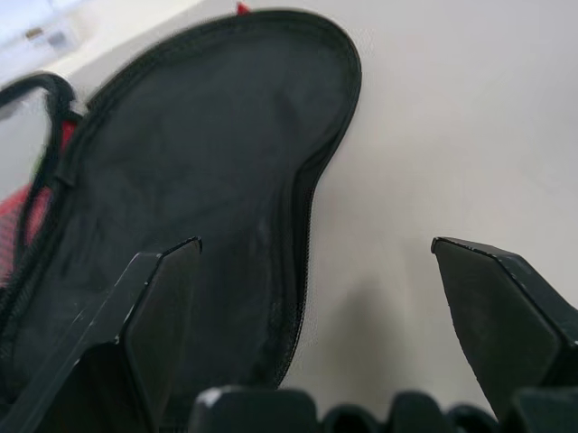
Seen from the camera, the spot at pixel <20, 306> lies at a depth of 186mm.
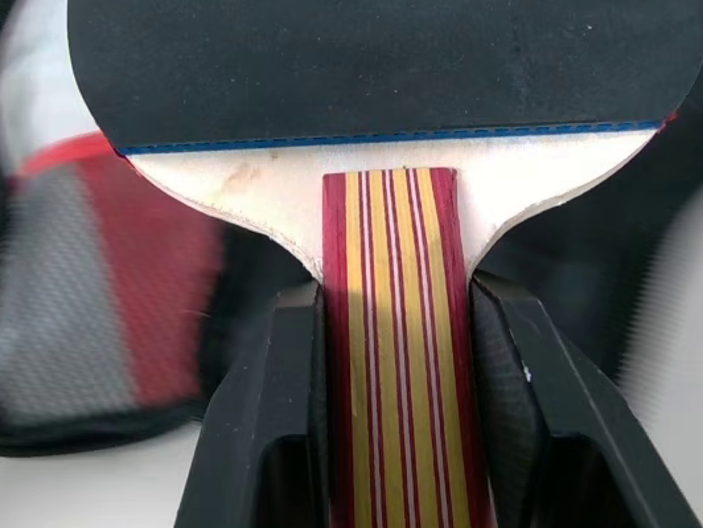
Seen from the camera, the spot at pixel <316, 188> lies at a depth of 98mm.
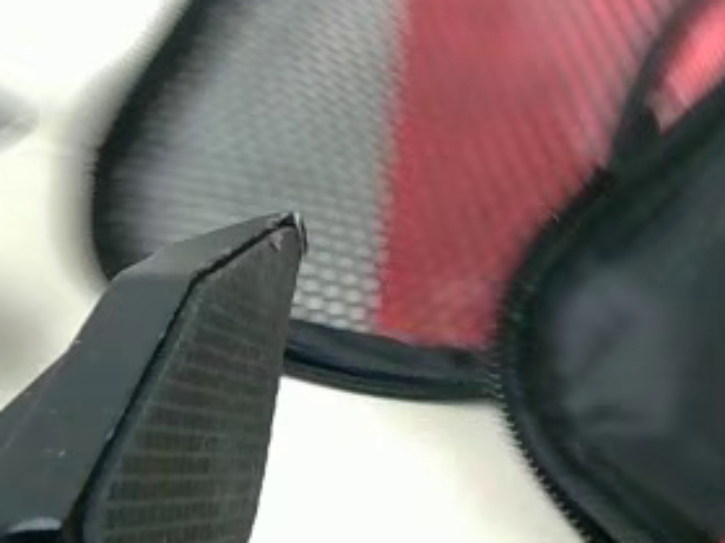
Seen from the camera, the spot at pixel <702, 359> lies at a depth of 171mm.
